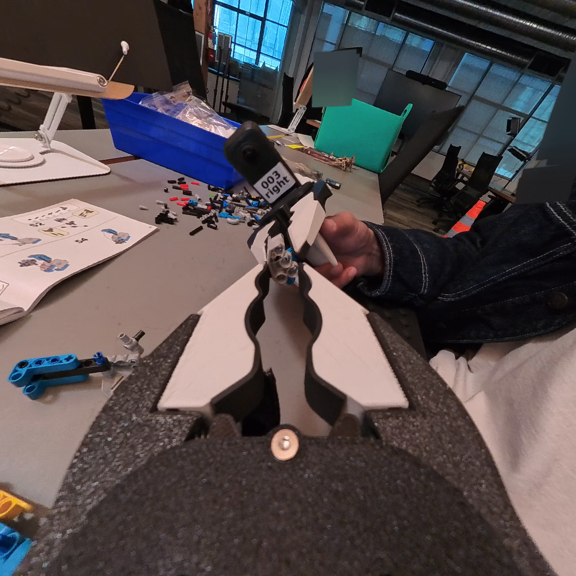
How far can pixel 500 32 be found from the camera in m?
3.855

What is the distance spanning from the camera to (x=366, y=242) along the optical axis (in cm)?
29.6

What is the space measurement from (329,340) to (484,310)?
0.310 m

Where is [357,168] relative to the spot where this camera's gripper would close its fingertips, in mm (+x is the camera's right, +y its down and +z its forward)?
(365, -616, 1122)

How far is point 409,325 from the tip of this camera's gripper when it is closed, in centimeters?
23.0

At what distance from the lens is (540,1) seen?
3179mm

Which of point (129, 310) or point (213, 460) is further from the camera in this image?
point (129, 310)

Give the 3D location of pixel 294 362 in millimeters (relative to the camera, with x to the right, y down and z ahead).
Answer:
(6, 75, 243)

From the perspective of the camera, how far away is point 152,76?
16.54 inches

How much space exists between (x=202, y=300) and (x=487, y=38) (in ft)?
22.207

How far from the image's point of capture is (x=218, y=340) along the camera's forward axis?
0.082 metres

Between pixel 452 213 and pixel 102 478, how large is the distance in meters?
4.840

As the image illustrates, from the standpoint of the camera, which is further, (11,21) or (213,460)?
(11,21)

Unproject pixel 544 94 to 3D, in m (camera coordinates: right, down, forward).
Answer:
(5.059, -3.832, 4.774)

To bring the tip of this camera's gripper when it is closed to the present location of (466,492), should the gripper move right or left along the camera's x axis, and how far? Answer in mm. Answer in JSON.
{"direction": "right", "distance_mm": 35}

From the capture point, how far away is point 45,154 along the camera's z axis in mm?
412

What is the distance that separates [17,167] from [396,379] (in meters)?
0.557

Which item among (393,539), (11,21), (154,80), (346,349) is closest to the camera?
(393,539)

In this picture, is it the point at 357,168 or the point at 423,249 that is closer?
the point at 423,249

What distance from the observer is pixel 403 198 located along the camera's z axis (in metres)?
4.232

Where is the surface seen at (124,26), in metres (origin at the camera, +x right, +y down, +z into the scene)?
(-0.251, -0.401, 0.371)

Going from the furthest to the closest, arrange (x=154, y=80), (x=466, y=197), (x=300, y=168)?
(x=466, y=197) → (x=300, y=168) → (x=154, y=80)

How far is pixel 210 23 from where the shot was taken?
3.201 meters

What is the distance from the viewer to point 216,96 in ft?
12.876

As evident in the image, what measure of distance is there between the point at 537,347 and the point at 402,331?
0.130 metres

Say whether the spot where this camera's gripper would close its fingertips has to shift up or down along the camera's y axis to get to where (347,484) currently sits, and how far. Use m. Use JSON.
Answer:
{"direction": "down", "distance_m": 0.052}

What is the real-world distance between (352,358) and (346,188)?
88.6cm
